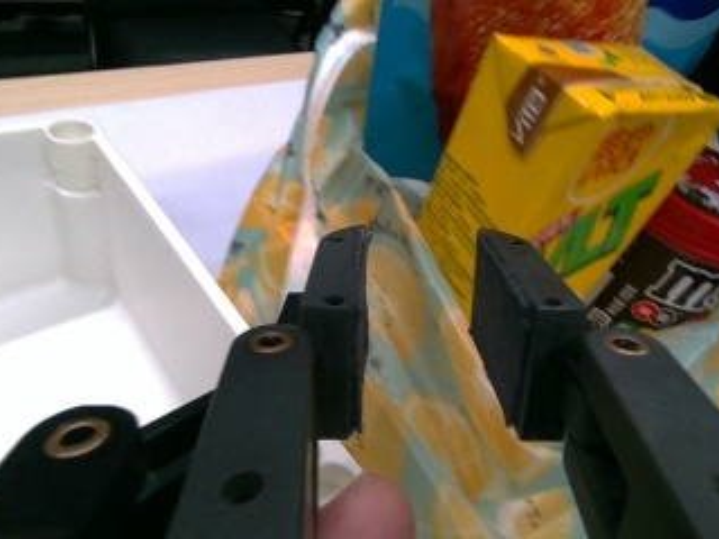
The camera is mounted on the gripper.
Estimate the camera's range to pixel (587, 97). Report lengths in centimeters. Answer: 11.1 centimeters
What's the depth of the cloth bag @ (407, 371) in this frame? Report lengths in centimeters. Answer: 16.1 centimeters
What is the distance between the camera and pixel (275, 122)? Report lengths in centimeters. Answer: 39.3 centimeters
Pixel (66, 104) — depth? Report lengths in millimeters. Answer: 374 millimeters
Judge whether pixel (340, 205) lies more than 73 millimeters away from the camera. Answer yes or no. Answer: yes
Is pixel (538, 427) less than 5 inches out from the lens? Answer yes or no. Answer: yes
